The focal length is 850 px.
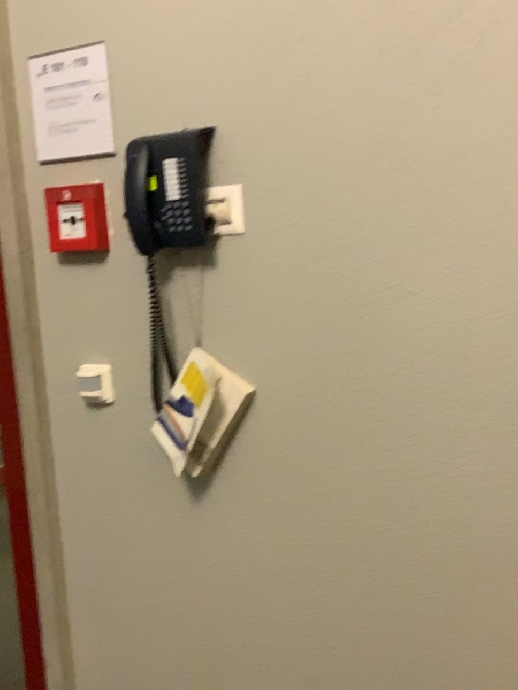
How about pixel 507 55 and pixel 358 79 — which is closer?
pixel 507 55

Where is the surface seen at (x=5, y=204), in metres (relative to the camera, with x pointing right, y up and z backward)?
(-0.55, 0.31, -1.85)

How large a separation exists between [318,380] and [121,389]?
47cm

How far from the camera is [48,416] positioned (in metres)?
1.89

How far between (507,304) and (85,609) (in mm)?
1198

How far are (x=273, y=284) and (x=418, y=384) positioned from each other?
319 millimetres

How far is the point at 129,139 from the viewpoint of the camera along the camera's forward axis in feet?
5.41

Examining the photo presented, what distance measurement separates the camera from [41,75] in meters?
1.76

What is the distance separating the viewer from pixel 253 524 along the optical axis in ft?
5.38

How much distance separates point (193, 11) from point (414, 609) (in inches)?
44.7

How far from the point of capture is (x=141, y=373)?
1.73 metres

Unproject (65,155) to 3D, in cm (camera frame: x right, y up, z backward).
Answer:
(-40, 39, -175)

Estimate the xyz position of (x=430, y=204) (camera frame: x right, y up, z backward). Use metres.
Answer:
(0.27, 0.22, -1.36)

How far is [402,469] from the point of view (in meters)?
1.46

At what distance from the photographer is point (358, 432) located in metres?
1.49

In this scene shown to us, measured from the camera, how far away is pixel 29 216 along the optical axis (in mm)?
1819

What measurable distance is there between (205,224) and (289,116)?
0.82ft

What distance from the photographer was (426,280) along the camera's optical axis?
1.38m

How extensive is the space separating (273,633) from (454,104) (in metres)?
1.03
